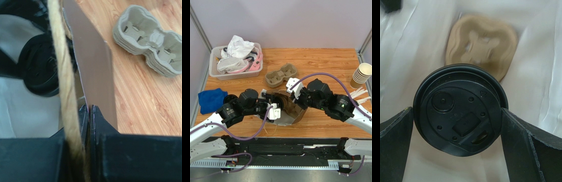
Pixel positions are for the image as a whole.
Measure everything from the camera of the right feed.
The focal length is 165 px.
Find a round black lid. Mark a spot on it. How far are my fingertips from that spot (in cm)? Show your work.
Where the fingertips would meet: at (457, 113), depth ≈ 14.9 cm
Round black lid: at (460, 110), depth ≈ 13.8 cm
Forward = object depth − fingertip depth = 13.8 − 14.9 = -1.1 cm
Right of the fingertips ≈ 0.2 cm
Down from the fingertips ≈ -0.4 cm
Distance = √(forward² + right² + down²) = √((-1.1)² + 0.2² + (-0.4)²) = 1.2 cm
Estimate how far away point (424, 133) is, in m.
0.14
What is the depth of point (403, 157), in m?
0.12
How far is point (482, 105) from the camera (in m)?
0.14
